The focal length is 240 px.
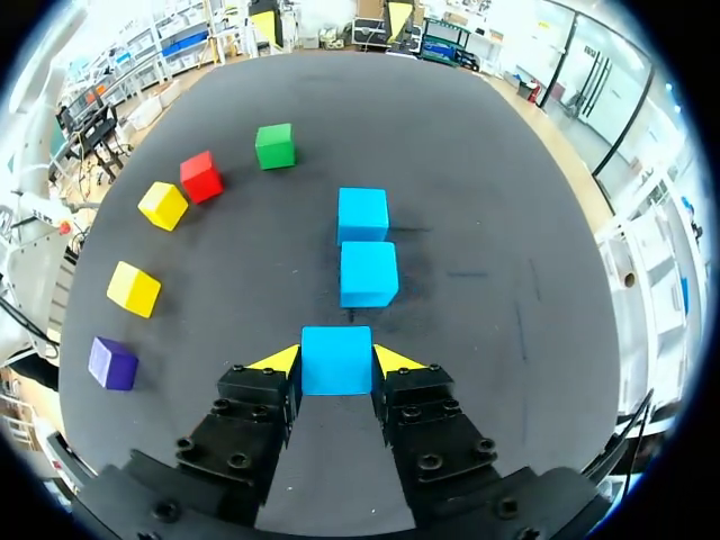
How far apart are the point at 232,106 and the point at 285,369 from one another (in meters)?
0.350

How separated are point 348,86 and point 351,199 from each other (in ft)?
0.853

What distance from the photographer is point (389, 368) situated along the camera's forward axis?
0.078 m

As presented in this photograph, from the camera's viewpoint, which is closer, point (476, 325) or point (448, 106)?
point (476, 325)

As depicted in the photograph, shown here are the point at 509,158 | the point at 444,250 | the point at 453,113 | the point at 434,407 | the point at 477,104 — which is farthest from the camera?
the point at 477,104

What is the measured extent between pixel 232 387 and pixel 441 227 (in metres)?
0.173

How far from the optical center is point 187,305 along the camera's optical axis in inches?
5.58

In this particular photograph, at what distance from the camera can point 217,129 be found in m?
0.233

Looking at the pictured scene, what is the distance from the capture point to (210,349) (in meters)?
0.130

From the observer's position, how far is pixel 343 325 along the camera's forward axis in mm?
142

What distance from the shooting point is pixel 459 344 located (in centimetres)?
13.6

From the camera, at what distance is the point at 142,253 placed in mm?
158

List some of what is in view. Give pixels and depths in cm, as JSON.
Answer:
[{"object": "held blue cube", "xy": [335, 359], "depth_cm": 9.2}]

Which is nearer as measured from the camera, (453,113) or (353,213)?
(353,213)

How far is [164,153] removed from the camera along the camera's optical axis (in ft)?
0.717

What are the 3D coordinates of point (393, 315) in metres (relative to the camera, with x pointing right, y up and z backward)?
(0.031, -0.034, -0.145)

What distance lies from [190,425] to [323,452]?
0.090 m

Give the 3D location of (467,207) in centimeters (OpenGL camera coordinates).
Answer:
(10.8, 4.8, -18.6)
